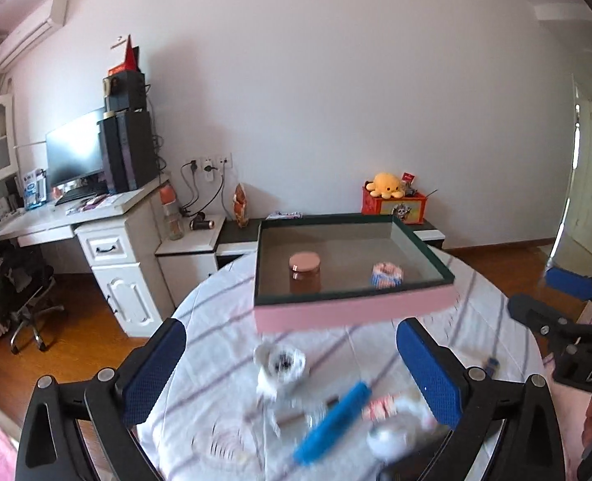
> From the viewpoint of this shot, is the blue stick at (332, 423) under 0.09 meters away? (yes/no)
No.
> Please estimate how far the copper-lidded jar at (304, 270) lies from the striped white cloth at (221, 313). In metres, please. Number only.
0.14
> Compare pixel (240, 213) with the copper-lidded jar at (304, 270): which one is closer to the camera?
copper-lidded jar at (304, 270)
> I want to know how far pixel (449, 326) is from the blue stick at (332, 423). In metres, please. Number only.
0.22
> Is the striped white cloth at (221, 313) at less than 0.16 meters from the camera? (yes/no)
No.
